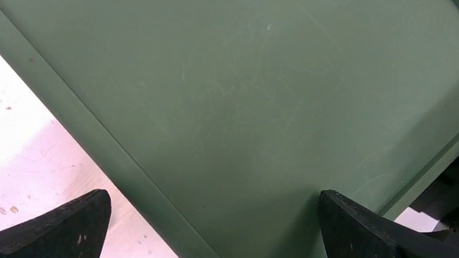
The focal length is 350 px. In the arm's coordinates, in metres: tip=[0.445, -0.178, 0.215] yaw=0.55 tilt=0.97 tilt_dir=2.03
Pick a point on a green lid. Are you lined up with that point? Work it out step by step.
Green lid: pixel (233, 74)
Where the gripper would land if lowered vertically: (212, 197)
Offset right in the picture ≈ 0.008 m
Offset up in the picture ≈ 0.051 m
Picture right, in the arm's axes = (cos(yaw), sin(yaw)) = (cos(0.55), sin(0.55)) = (0.853, 0.523)
Picture up, in the arm's axes = (-sin(yaw), cos(yaw)) = (-0.523, 0.853)
Move = offset right · picture right + offset up · picture up = 0.008 · (0.853, 0.523) + 0.051 · (-0.523, 0.853) = (-0.020, 0.048) m
Target = tip + move = (0.445, -0.178) + (-0.020, 0.048) = (0.425, -0.130) m
Distance to move = √((-0.020)² + 0.048²) = 0.052 m
Lined up (within 0.02 m)? 0.052 ≥ 0.02, so no
